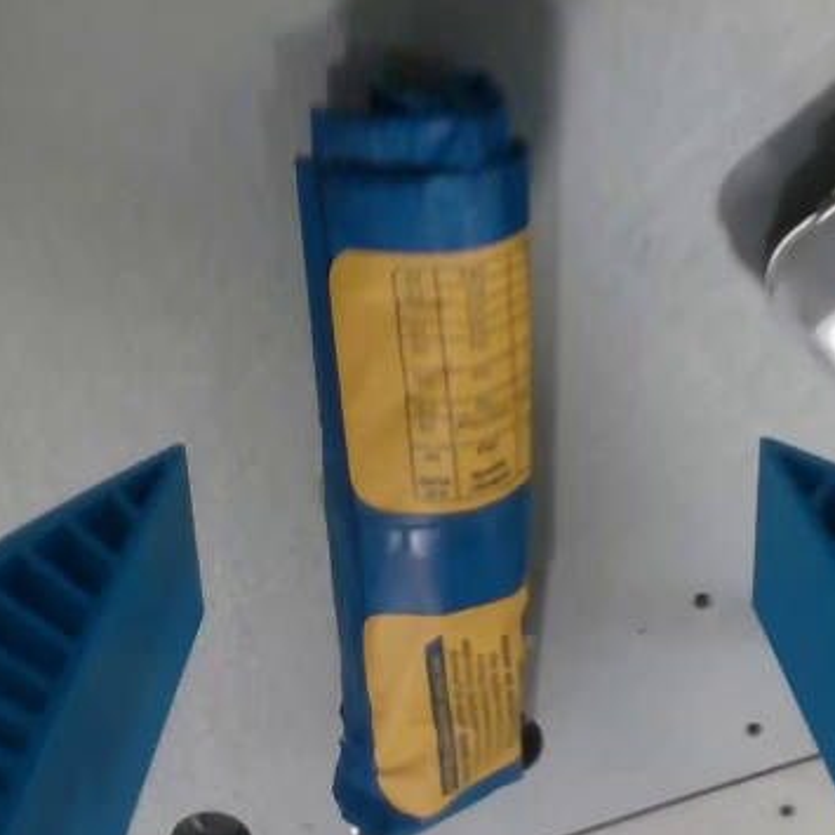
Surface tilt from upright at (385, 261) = 66°
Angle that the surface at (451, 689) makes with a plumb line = 80°
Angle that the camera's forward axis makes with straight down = 25°
